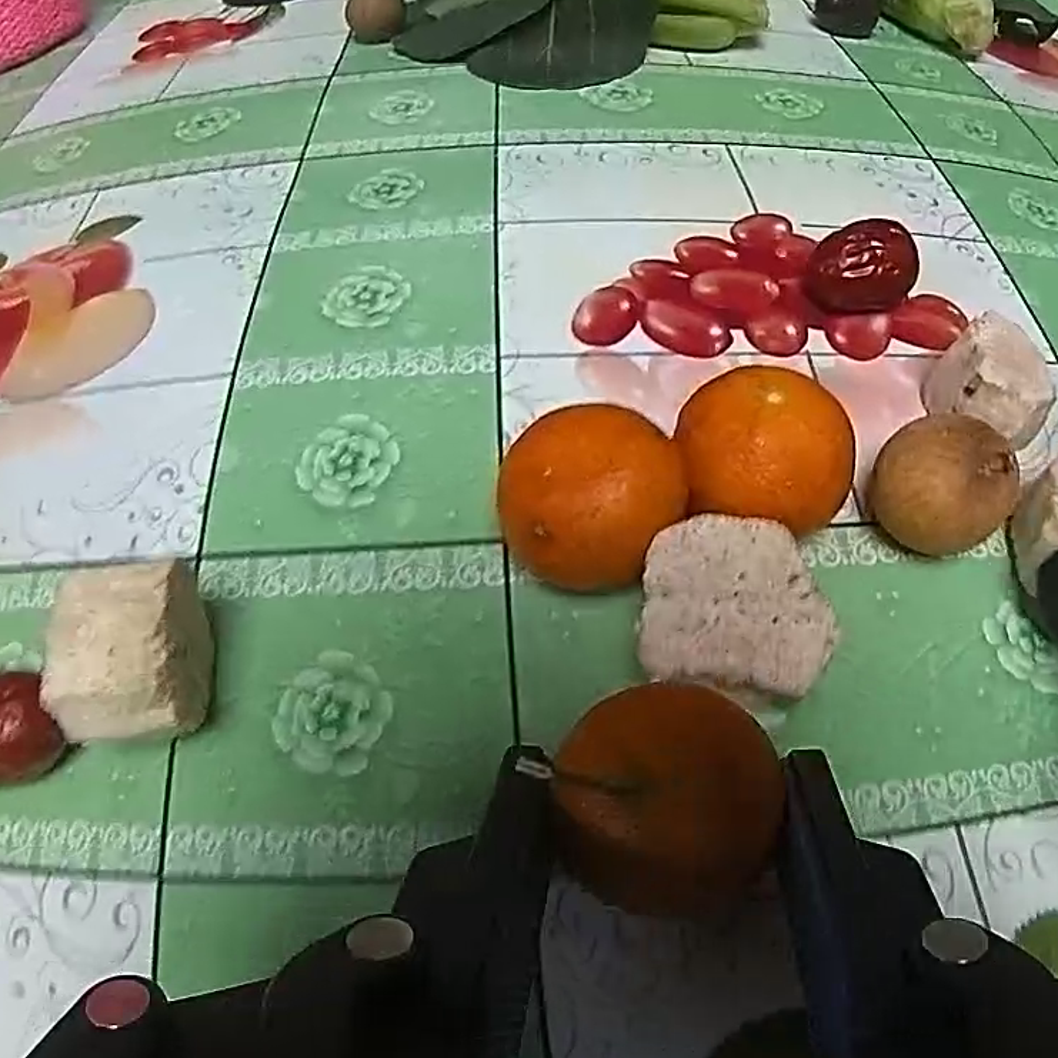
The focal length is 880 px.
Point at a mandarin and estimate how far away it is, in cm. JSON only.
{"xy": [667, 793], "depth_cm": 10.2}
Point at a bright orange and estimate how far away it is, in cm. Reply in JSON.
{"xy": [587, 483], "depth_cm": 13.6}
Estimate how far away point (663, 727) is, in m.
0.107
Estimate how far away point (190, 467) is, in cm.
15.8
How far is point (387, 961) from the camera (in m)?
0.075
